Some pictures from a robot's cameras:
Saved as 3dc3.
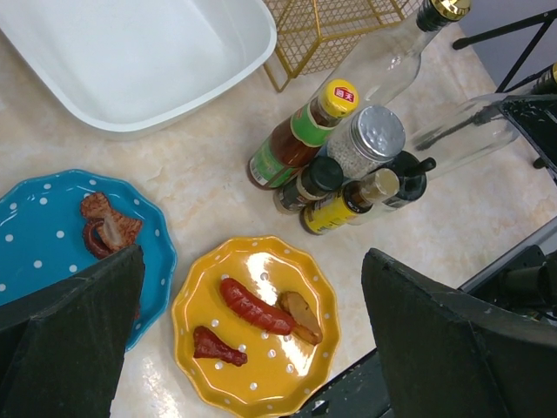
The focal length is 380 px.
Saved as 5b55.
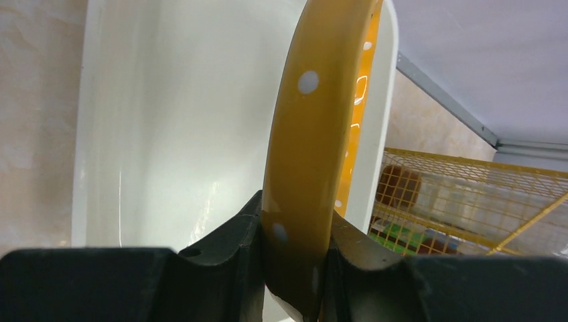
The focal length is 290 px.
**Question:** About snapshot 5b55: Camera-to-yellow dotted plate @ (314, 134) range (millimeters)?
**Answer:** 79

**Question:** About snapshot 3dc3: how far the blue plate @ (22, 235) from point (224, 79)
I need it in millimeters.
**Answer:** 307

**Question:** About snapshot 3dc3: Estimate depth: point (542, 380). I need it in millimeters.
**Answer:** 60

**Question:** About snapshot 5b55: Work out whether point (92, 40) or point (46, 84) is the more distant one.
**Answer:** point (46, 84)

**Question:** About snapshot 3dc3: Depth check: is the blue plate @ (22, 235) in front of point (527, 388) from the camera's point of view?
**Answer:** No.

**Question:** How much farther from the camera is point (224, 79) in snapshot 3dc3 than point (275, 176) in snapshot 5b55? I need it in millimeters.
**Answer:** 414

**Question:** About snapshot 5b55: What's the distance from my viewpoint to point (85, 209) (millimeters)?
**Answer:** 182

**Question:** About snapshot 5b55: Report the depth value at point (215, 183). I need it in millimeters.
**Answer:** 310

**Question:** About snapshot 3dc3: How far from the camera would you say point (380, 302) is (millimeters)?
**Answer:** 130

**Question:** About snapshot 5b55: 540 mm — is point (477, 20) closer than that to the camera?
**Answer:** Yes.

